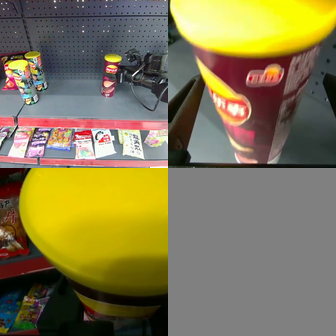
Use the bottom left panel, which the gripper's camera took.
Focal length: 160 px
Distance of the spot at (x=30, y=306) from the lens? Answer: The spot at (x=30, y=306) sits about 801 mm away.
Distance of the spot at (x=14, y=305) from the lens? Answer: The spot at (x=14, y=305) sits about 838 mm away.
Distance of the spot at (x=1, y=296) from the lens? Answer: The spot at (x=1, y=296) sits about 909 mm away.
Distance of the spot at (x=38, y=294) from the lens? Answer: The spot at (x=38, y=294) sits about 849 mm away.
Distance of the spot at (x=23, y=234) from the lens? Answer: The spot at (x=23, y=234) sits about 501 mm away.
